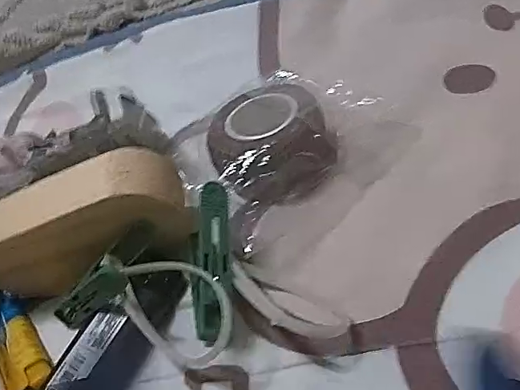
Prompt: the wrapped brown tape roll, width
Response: Approx. 46 mm.

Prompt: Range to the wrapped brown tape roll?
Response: Approx. 178 mm.

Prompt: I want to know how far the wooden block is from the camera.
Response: Approx. 159 mm.

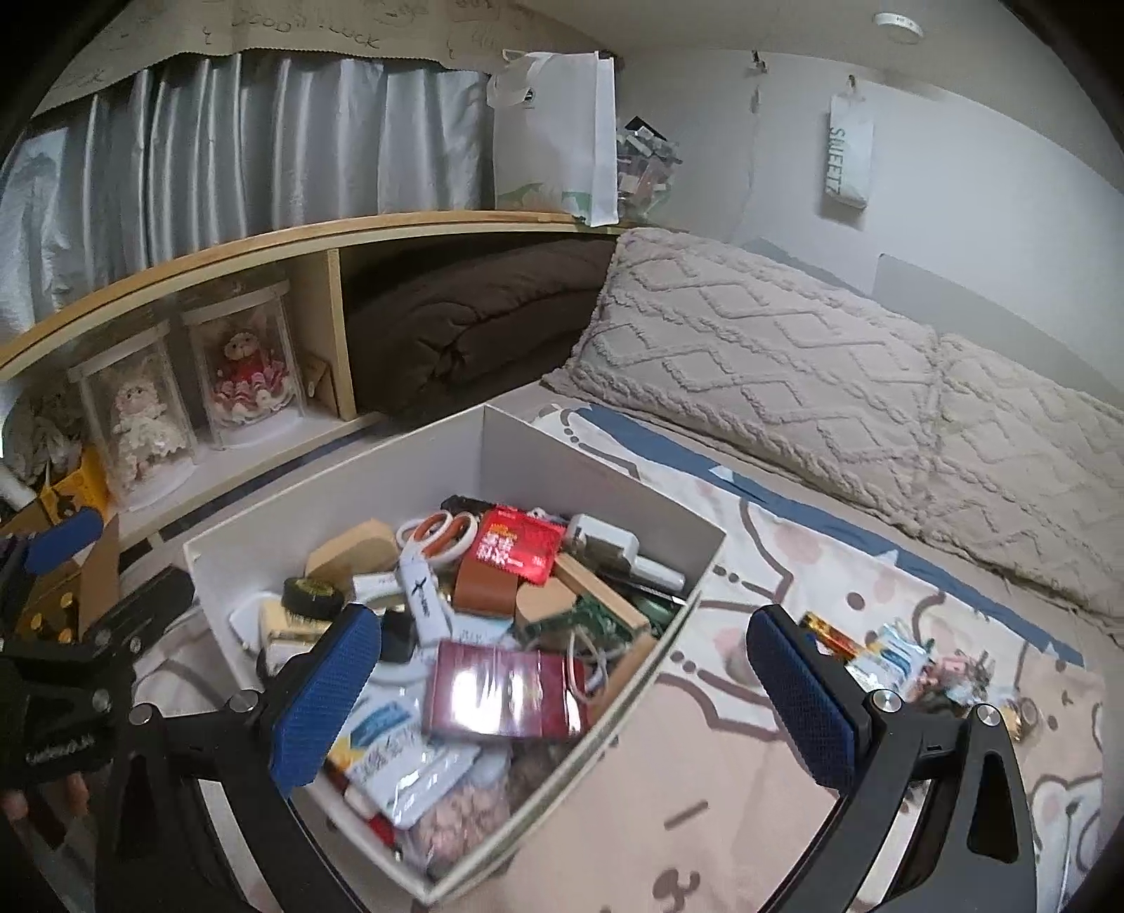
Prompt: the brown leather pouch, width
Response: Approx. 45 mm.

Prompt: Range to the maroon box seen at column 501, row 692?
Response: Approx. 218 mm.

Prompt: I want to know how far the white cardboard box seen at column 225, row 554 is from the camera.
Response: Approx. 234 mm.

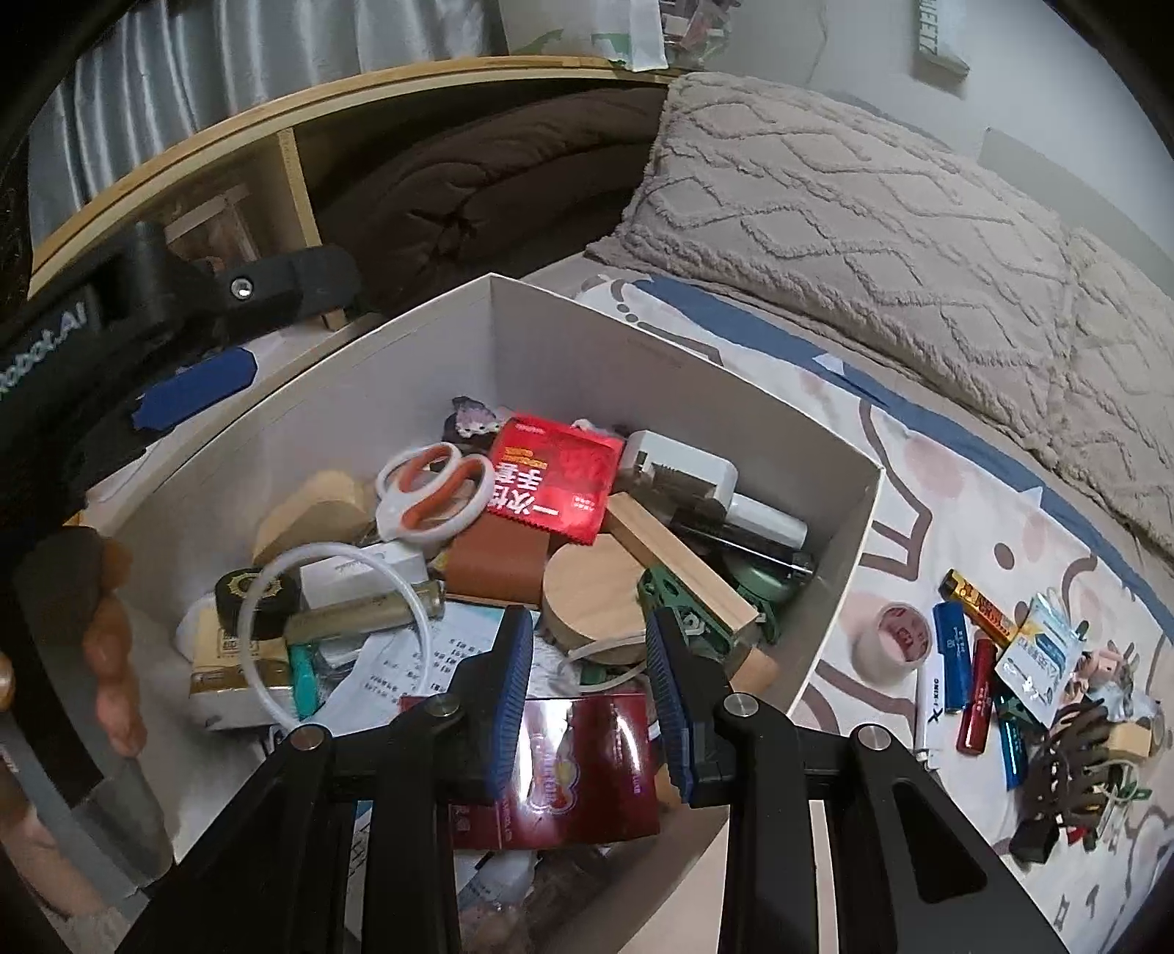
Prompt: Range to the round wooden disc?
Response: Approx. 195 mm.

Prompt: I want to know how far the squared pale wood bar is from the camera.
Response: Approx. 203 mm.

